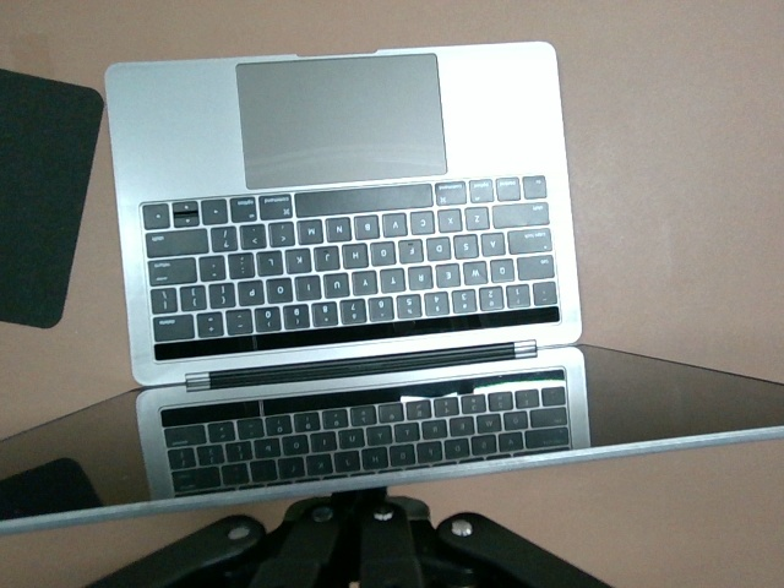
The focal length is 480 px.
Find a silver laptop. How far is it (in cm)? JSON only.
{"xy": [347, 235], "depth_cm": 31.6}
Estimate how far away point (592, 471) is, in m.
0.33
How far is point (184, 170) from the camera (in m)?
0.31
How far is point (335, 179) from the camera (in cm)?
31.6
